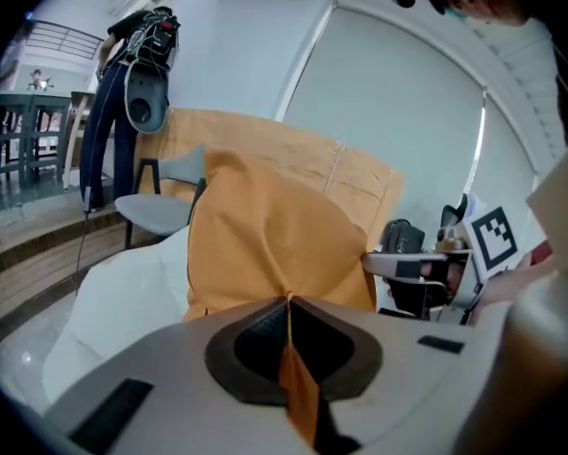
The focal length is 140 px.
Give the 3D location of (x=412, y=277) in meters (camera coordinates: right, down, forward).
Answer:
(0.147, 0.058, 0.128)

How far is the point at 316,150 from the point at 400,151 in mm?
694

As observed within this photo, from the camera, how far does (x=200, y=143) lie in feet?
2.591

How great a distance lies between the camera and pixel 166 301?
0.243m

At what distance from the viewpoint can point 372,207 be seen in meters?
0.737

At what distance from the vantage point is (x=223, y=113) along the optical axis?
723mm

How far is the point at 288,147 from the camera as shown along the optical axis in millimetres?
729

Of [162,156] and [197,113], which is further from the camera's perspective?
[162,156]

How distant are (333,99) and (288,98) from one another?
0.311m

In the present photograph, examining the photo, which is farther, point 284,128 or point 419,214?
point 419,214

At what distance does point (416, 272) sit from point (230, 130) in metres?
1.010

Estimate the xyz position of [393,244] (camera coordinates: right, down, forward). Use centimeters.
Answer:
(78.5, 12.9, 89.0)

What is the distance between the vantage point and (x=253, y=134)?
735 millimetres

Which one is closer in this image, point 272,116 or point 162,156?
point 272,116

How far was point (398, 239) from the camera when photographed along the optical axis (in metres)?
0.871

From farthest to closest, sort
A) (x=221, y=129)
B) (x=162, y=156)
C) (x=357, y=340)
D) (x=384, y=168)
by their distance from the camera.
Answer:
(x=162, y=156) > (x=221, y=129) > (x=384, y=168) > (x=357, y=340)

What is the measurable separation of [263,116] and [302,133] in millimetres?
269

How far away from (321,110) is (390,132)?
0.525 m

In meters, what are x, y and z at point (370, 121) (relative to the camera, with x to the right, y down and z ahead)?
(0.606, -0.739, 0.780)

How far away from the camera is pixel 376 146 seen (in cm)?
83.3

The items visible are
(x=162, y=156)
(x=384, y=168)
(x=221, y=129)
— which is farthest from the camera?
(x=162, y=156)

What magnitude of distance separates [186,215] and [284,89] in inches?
36.72

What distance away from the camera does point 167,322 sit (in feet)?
0.753
